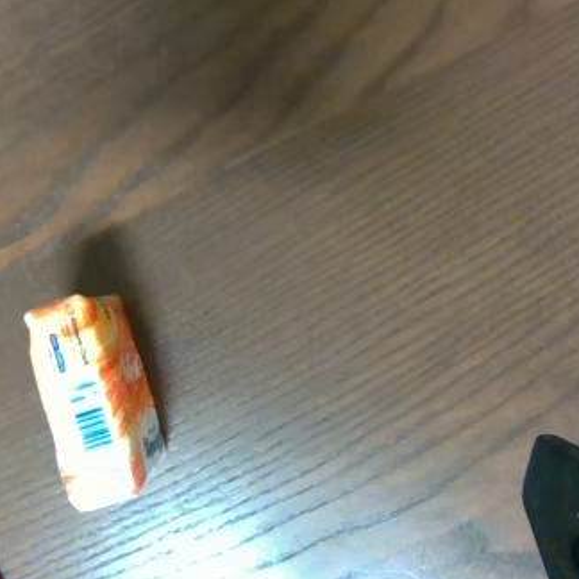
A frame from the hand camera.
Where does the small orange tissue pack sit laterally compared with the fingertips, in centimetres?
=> Estimate: 4.4cm to the left.
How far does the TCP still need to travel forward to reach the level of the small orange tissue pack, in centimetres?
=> 9.7cm from the fingertips.
